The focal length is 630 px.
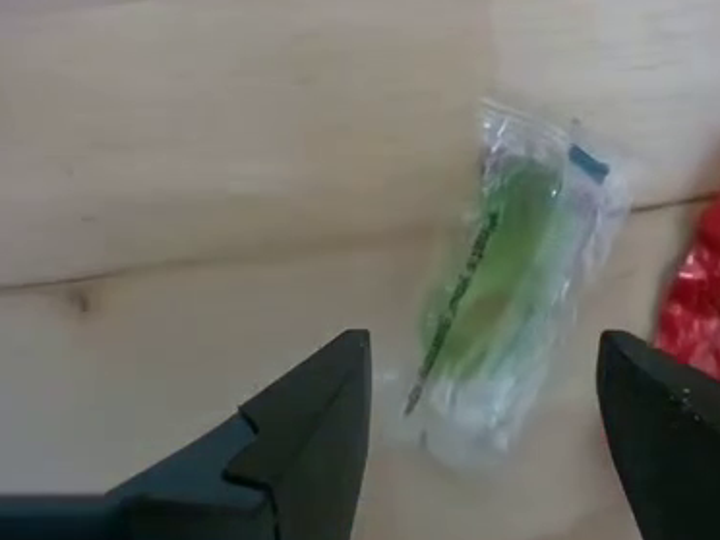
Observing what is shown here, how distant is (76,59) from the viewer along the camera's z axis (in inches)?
4.42

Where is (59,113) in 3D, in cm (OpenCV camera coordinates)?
(-5.1, -2.7, 11.4)

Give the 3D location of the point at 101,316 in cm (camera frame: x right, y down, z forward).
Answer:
(-4.6, 0.8, 12.1)

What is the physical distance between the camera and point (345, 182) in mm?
117

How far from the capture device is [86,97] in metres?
0.114

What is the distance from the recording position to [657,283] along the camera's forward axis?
0.122 meters

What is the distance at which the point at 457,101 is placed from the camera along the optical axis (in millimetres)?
115

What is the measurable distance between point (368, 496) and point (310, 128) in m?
0.074

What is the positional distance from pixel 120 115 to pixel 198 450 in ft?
0.224

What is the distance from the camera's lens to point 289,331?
0.123m

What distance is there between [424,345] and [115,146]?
6.6cm

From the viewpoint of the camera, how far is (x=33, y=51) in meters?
0.112

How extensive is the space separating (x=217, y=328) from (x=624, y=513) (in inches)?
3.72

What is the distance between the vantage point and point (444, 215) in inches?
4.67

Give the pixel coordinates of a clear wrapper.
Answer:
(504, 293)
